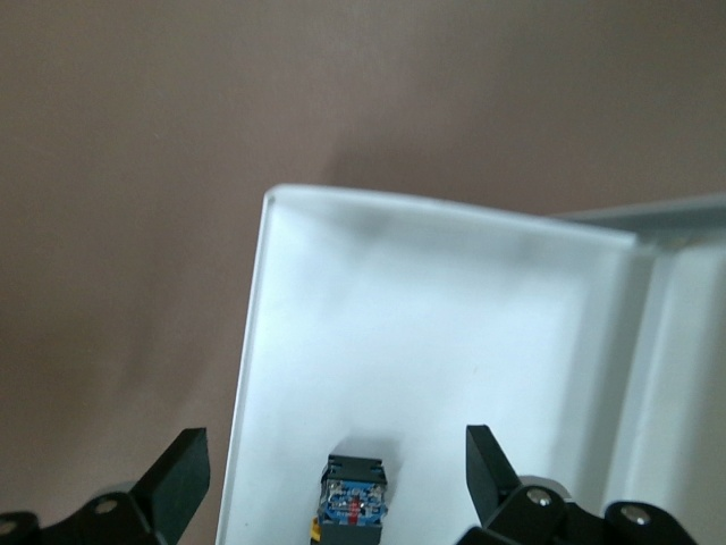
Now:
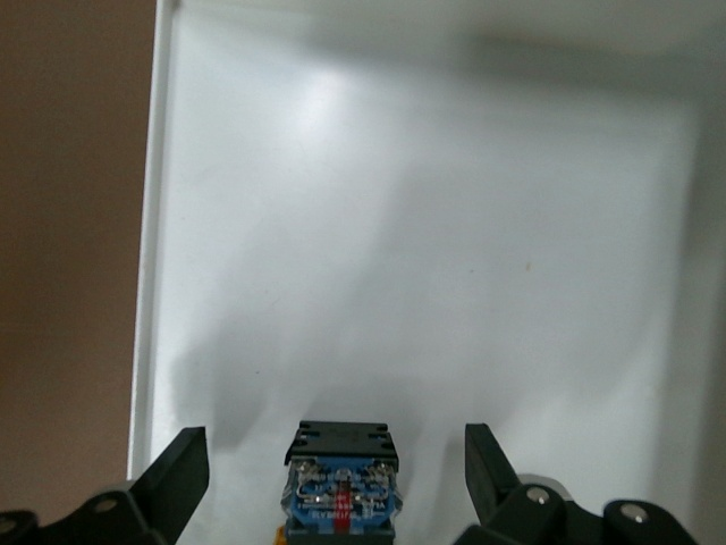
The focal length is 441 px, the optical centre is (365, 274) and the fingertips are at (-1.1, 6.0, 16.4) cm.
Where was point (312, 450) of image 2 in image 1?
[338, 477]
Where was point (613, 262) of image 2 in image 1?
[528, 369]
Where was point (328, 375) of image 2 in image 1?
[348, 428]
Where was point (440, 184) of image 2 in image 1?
[424, 317]
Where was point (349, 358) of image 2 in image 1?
[362, 418]
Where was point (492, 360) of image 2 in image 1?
[449, 425]
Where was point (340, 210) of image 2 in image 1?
[362, 330]
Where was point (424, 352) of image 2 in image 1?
[408, 417]
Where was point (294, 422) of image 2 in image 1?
[325, 456]
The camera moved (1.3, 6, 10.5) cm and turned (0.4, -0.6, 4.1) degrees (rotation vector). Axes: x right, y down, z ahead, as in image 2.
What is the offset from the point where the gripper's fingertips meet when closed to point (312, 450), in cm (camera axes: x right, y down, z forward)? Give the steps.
Match in image 1: (338, 477)
Lens distortion: small
With the camera's turn undone = (338, 477) rotated by (-0.4, 0.6, -4.1) degrees = (357, 482)
Parallax in x = 357 − 312 = 45 px
Pixels from centre = 357 − 365 = -8 px
Depth = (focal length × move right − pixels from centre × move ahead) ÷ parallax = (441 × 1.3 − (-8) × 10.5) ÷ 45 = (573.3 − (-84)) ÷ 45 = 657.3 ÷ 45 = 14.6 cm
Right of the camera = (x − centre x) × depth ÷ focal length = (312 − 365) × 14.6 ÷ 441 = -1.8 cm
Down from the camera = (y − centre y) × depth ÷ focal length = (450 − 274) × 14.6 ÷ 441 = 5.8 cm
From the fingertips = (right, down, depth) − fingertips = (-1.8, 5.8, 14.6) − (-1.1, 6.0, 16.4) = (-0.7, -0.2, -1.8) cm
If I closed now, would that point be between the fingertips? yes
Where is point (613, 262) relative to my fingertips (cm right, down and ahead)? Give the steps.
Match in image 1: (528, 369)
Lens distortion: small
With the camera's turn undone = (528, 369) rotated by (-0.4, 0.6, -4.1) degrees = (540, 360)
Parallax in y = 360 − 262 = 98 px
Pixels from centre = 360 − 274 = 86 px
Depth = (focal length × move down − pixels from centre × move ahead) ÷ parallax = (441 × 6 − 86 × 10.5) ÷ 98 = (2646 − 903) ÷ 98 = 1743 ÷ 98 = 17.8 cm
Right of the camera = (x − centre x) × depth ÷ focal length = (613 − 365) × 17.8 ÷ 441 = 10.0 cm
Down from the camera = (y − centre y) × depth ÷ focal length = (262 − 274) × 17.8 ÷ 441 = -0.5 cm
From the fingertips = (right, down, depth) − fingertips = (10.0, -0.5, 17.8) − (-1.1, 6.0, 16.4) = (11.1, -6.5, 1.4) cm
If I closed now, would that point be between the fingertips? no
